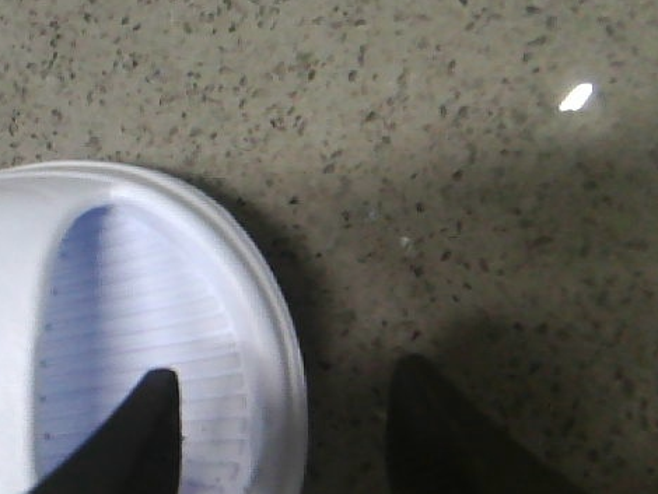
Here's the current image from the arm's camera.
### How far would I have to move to get from the surface at (599, 137) to the surface at (76, 160) in a straight line (inches)? Number only.
5.3

### How far does the surface at (433, 41) lie from the point of view of this shot (inches)? Number only.
6.8

### Find the depth of the surface at (76, 160). Give it in inches. Number only.
7.4

